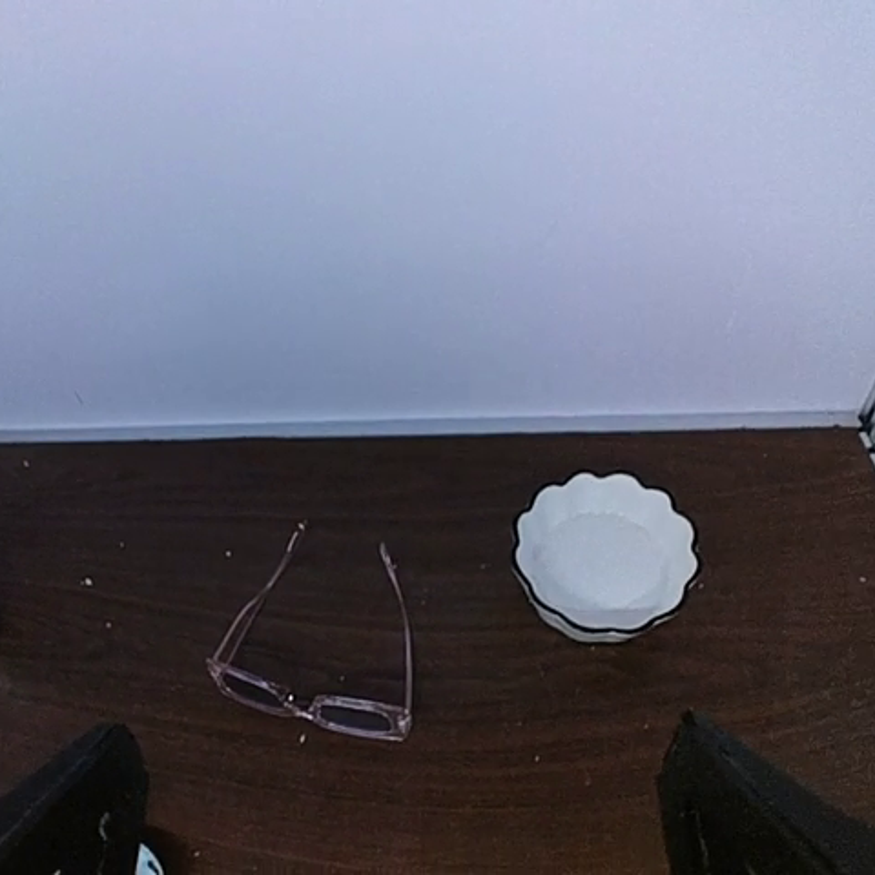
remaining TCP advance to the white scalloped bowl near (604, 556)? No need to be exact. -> 31 cm.
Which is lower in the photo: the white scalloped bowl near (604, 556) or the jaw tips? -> The jaw tips.
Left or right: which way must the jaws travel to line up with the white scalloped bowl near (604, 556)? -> Right.
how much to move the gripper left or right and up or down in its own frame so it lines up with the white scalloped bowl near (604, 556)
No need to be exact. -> Right by 16 cm, down by 18 cm.
